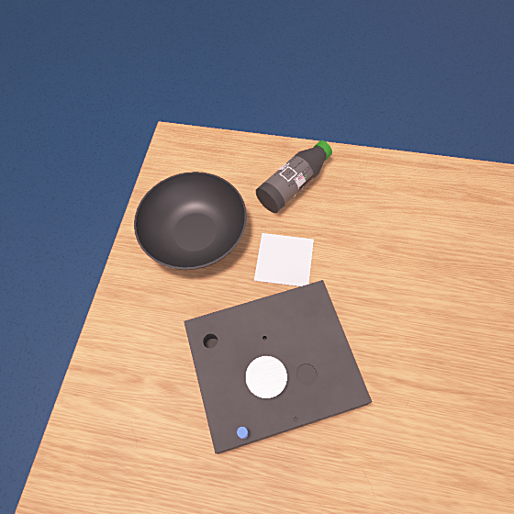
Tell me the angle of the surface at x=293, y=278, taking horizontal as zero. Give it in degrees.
0
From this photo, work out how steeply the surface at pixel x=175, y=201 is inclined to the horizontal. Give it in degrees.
39
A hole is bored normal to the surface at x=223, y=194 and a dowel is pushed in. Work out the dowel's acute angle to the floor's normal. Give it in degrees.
54
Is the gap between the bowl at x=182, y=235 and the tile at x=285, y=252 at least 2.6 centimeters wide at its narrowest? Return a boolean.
True
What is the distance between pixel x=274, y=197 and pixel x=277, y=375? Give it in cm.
26.2
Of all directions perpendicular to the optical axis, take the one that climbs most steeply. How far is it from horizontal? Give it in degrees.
26
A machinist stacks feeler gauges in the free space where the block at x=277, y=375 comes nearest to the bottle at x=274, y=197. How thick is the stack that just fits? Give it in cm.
13.1
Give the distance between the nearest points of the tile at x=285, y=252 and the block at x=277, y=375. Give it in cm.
0.6
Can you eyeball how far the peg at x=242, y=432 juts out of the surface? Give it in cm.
2.0
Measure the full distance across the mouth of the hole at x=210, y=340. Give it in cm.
2.0
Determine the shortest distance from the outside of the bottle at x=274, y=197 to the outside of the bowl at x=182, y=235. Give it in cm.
3.0
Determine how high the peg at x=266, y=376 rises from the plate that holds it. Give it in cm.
1.2
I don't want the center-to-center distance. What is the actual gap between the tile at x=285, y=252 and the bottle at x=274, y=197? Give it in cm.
3.5
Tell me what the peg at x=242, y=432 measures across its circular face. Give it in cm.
1.2
